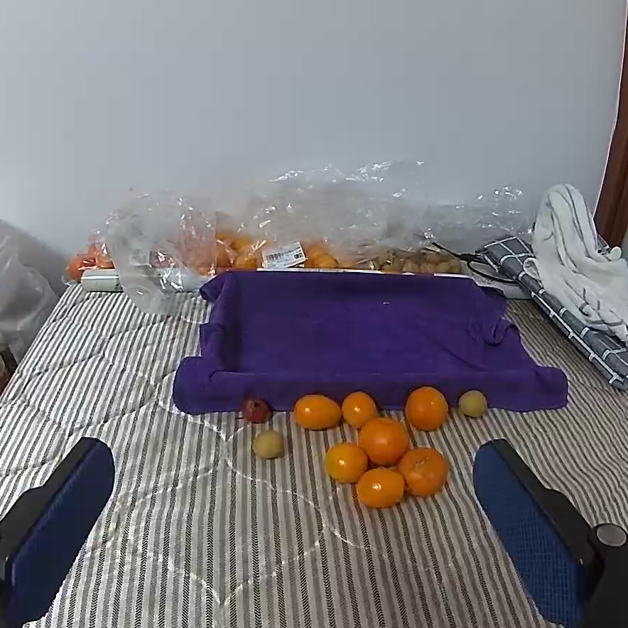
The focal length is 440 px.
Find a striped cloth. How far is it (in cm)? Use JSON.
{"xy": [231, 602], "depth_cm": 24.5}
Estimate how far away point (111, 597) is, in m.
0.235
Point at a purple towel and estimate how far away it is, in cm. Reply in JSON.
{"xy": [283, 335], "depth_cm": 50.1}
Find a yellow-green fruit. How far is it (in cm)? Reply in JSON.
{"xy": [472, 403], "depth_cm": 39.3}
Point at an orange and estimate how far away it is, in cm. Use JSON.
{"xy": [386, 441], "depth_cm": 33.6}
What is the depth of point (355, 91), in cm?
58.8
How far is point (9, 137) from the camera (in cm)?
56.4
